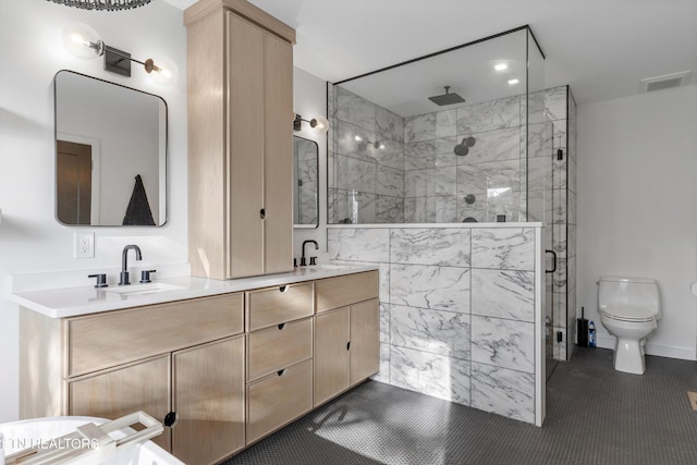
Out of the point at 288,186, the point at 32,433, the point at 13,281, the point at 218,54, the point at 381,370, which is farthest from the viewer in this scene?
the point at 381,370

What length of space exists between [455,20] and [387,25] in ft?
1.43

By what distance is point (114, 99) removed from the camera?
6.61 feet

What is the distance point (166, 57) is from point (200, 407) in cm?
190

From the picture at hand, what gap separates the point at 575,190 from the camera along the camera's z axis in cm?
393

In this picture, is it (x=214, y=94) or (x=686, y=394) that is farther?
(x=686, y=394)

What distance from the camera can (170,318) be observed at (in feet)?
5.44

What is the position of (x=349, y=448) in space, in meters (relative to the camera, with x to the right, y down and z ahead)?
(0.00, 1.17, 2.10)

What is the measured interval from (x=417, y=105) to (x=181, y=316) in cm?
278

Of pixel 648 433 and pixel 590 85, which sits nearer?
pixel 648 433

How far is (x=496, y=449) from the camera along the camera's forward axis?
2.10 metres

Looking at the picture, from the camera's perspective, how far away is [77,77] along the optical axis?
188 centimetres

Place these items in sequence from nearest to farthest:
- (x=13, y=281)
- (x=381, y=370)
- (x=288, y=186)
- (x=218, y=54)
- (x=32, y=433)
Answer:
(x=32, y=433)
(x=13, y=281)
(x=218, y=54)
(x=288, y=186)
(x=381, y=370)

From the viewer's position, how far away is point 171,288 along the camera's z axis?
196cm

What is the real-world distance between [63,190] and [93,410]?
1.02m

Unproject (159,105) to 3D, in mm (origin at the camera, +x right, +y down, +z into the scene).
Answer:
(-1064, -718, 2189)

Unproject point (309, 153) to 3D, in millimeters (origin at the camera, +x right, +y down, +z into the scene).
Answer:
(-317, -652, 3188)

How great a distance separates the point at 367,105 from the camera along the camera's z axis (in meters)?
3.59

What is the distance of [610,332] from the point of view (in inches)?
130

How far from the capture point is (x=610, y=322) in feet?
10.6

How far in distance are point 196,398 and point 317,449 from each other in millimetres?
743

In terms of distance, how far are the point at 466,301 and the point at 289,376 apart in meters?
1.25

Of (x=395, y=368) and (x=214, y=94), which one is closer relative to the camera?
(x=214, y=94)
